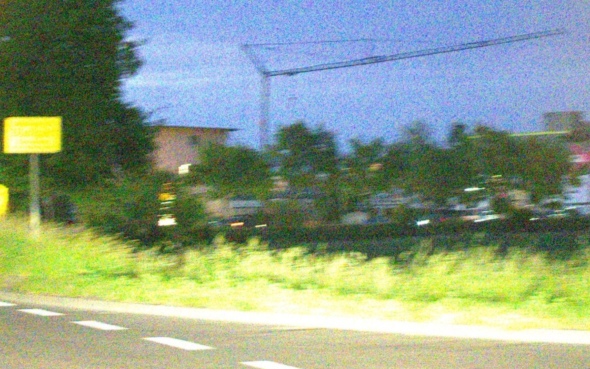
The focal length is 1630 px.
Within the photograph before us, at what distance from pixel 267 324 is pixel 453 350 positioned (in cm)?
401

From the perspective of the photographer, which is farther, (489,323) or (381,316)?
(381,316)

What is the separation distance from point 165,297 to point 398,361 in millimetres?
7464

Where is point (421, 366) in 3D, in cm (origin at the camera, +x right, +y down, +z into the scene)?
(108, 154, 1394)

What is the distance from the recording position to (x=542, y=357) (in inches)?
570

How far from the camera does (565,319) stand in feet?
52.6

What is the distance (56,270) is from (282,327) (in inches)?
318

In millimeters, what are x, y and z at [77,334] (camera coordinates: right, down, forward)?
(-2403, 1644, 17979)

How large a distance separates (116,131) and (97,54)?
11.2ft

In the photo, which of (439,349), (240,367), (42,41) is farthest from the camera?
(42,41)

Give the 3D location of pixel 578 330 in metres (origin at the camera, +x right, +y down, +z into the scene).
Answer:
(2.72, 1.39, 15.68)

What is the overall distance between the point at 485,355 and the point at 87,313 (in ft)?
27.6

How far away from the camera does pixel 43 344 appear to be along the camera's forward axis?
16.7 metres

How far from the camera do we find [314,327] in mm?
18294

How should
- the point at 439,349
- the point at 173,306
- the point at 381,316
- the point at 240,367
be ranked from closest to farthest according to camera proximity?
1. the point at 240,367
2. the point at 439,349
3. the point at 381,316
4. the point at 173,306

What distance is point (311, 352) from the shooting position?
15277 mm

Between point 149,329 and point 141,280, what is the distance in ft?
13.6

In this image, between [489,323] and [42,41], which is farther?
[42,41]

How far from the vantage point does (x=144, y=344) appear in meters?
16.5

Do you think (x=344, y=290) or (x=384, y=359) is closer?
(x=384, y=359)

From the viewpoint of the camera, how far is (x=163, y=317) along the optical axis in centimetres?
2054

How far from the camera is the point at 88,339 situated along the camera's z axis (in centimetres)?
1722

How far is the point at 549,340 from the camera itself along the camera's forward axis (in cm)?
1568
